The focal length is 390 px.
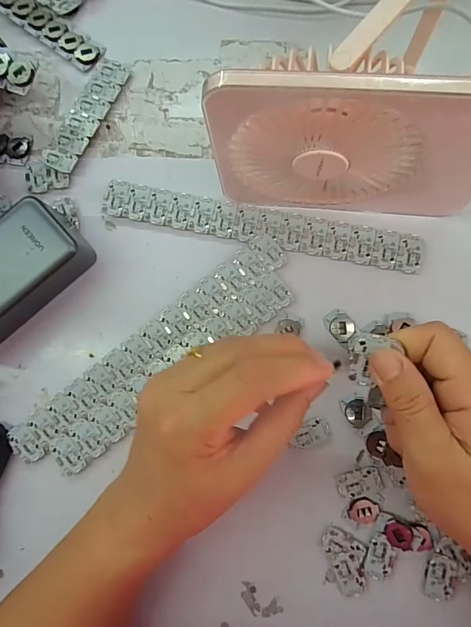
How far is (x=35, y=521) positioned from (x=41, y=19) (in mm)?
418

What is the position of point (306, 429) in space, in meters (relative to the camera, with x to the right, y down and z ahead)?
(0.052, 0.085, 0.287)

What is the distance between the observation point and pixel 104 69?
33.9cm

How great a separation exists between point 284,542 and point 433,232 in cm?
25.3

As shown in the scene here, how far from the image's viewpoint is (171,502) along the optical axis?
191mm

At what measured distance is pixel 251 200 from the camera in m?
0.314

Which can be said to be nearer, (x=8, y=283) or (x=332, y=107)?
(x=332, y=107)

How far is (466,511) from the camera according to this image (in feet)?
0.609

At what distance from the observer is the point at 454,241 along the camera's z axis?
0.295m

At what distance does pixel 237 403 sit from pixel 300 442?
128mm

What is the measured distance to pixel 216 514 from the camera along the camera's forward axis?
0.204 metres

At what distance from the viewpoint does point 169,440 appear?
17.6cm

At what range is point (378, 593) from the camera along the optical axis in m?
0.270

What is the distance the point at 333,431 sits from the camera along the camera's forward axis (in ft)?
0.941

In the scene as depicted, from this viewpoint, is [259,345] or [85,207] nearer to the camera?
[259,345]

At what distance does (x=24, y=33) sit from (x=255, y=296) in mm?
315

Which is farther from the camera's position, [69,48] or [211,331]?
[69,48]

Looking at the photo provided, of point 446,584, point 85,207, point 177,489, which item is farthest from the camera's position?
point 85,207

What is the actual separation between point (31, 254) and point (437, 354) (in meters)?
0.262

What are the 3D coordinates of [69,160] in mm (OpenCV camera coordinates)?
(-137, -127, 325)

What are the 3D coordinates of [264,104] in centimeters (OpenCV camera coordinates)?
(1.7, -12.1, 22.8)

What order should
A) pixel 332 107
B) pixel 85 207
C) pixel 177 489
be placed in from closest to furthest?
pixel 177 489, pixel 332 107, pixel 85 207

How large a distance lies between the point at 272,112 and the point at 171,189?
11.5cm
